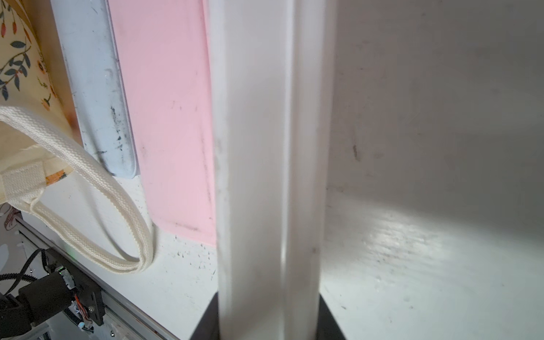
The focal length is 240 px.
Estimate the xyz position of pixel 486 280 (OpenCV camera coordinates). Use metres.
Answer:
(0.099, 0.048, 0.116)

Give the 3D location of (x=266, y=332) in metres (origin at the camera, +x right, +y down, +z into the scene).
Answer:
(-0.002, 0.043, 0.070)

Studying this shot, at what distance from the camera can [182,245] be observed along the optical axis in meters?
0.235

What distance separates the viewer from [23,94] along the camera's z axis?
8.75 inches

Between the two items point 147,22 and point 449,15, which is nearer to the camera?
point 449,15

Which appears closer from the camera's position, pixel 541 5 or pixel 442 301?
pixel 541 5

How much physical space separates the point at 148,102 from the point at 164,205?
0.070 meters

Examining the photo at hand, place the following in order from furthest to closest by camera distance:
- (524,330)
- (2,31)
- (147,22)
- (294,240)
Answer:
1. (2,31)
2. (147,22)
3. (524,330)
4. (294,240)

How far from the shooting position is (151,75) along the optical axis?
157mm

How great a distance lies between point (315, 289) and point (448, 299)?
0.323 feet

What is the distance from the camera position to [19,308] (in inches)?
13.96

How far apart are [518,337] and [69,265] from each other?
572mm

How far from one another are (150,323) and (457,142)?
373 mm

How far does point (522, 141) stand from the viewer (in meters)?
0.098

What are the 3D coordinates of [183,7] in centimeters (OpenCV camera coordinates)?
(-4.7, -8.1, 12.8)

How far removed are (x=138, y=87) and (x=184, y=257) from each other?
0.151 metres

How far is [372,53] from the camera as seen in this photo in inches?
4.56

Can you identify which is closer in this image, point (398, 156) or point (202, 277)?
point (398, 156)

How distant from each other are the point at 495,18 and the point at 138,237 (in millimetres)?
285

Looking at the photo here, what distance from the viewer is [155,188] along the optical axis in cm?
18.4

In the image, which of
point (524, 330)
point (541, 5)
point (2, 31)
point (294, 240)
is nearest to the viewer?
point (294, 240)

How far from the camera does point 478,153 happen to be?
0.106m

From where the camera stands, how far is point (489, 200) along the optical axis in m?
0.108
